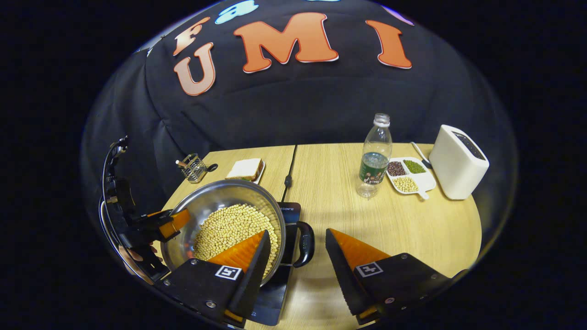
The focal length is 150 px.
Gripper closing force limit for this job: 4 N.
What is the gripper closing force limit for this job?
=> The gripper closing force limit is 4 N.
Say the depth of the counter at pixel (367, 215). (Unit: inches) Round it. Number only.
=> 11
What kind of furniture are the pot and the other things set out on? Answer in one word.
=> Table
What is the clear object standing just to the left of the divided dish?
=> A plastic bottle with a green label
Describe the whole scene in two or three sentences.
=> A metal pot full of pale round beans sits on a dark appliance on a light wood surface, with orange and black gripper jaws in the foreground. Around it are a clear bottle, a white divided dish of beans, a white appliance and what looks like sliced bread. Behind everything hangs a dark cloth with large colored letters.
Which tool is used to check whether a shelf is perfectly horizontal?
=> A spirit level
